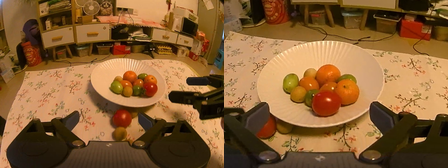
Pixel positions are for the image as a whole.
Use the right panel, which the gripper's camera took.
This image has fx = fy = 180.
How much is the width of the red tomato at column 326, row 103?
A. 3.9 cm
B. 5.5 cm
A.
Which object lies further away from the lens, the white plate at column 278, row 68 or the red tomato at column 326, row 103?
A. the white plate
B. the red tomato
A.
